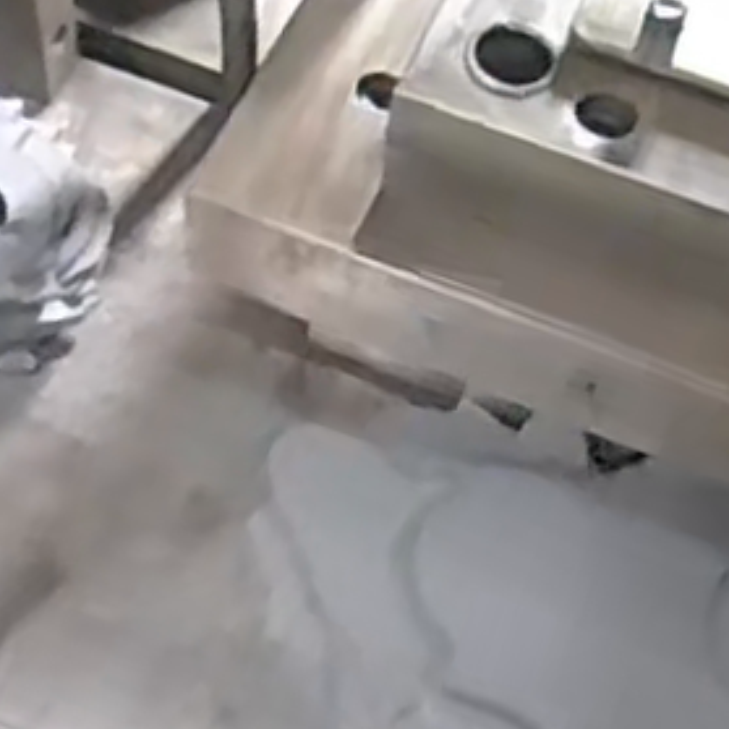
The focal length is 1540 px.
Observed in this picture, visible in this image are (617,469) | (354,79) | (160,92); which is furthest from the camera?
(160,92)

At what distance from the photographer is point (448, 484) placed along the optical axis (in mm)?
613

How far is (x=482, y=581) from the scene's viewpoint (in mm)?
583

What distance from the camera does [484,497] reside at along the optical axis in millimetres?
609

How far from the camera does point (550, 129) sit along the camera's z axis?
491 millimetres

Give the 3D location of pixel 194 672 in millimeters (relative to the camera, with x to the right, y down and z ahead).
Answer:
(-65, 118, 582)

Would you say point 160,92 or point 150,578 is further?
point 160,92

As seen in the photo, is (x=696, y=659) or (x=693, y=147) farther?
(x=696, y=659)

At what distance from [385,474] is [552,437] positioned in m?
0.073

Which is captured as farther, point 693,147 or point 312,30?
point 312,30

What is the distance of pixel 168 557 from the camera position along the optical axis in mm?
605

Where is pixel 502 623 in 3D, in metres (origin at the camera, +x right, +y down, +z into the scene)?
(0.051, 0.097, 0.574)

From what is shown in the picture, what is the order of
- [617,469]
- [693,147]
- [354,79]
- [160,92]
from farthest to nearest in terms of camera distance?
1. [160,92]
2. [617,469]
3. [354,79]
4. [693,147]

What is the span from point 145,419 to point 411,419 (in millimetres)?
111

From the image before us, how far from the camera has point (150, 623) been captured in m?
0.593

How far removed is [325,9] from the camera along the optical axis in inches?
22.78

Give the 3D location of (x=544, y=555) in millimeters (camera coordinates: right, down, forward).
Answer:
(69, 73, 592)

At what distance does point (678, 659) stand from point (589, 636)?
33 millimetres

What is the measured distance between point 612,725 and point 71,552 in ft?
0.719

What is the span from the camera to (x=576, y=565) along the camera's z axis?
23.24 inches

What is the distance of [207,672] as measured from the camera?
1.907ft

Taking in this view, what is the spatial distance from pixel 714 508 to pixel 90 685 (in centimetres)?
25.3

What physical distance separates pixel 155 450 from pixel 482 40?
0.733ft
